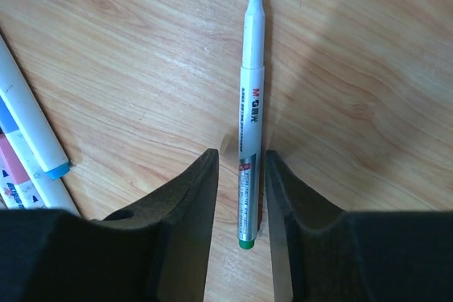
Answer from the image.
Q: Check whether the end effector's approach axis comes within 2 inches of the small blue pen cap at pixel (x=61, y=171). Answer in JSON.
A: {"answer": false}
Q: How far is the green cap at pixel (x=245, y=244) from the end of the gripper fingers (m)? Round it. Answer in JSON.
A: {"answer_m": 0.05}
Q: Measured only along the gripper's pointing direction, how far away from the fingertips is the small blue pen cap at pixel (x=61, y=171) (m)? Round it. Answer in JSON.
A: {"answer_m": 0.01}
